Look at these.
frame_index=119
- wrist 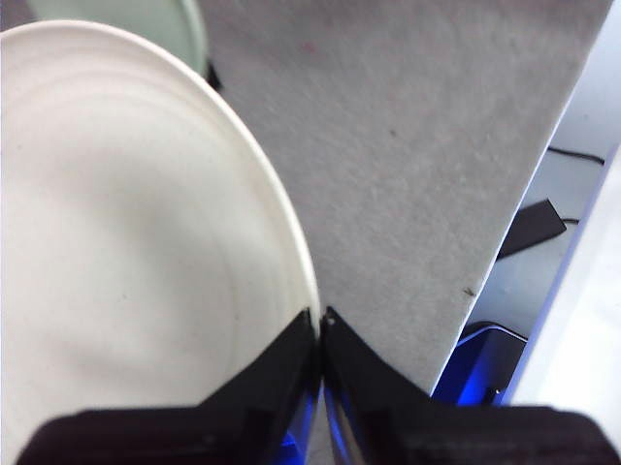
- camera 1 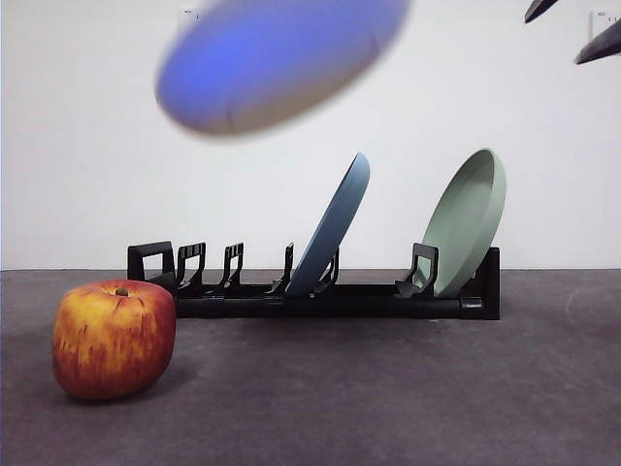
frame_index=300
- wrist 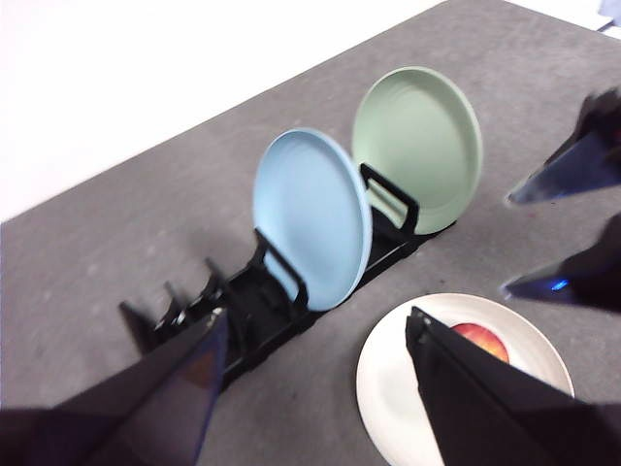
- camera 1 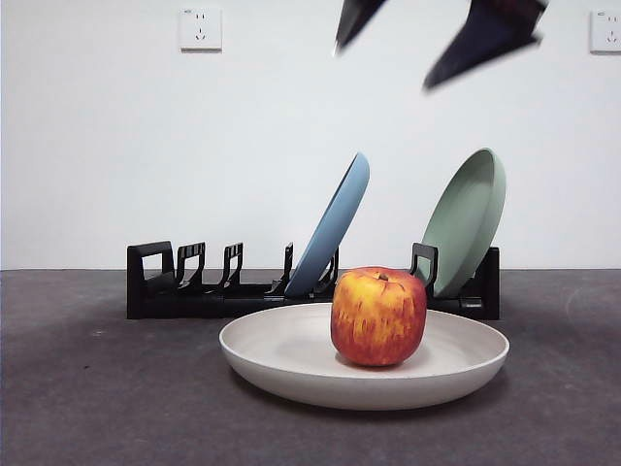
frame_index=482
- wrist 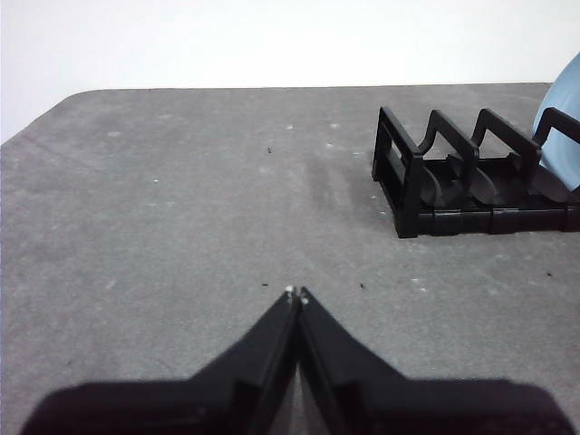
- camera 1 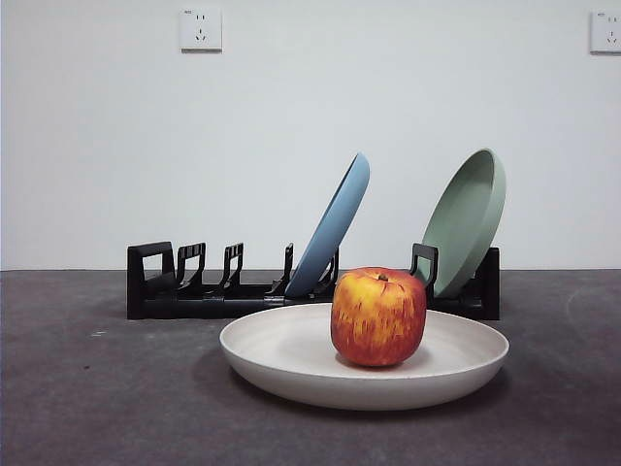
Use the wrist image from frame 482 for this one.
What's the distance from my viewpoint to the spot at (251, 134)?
56.1 cm
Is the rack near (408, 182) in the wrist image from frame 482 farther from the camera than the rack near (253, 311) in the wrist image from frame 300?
no
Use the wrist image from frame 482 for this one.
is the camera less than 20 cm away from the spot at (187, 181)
no
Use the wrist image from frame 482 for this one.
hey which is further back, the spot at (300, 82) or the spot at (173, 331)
the spot at (300, 82)
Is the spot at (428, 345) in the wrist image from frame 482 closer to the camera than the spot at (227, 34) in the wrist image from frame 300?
yes
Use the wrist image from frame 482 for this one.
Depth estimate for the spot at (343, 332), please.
9.9 cm
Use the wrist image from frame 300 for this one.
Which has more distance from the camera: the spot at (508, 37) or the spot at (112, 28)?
the spot at (508, 37)
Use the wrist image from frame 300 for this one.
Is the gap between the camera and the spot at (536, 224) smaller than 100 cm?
yes
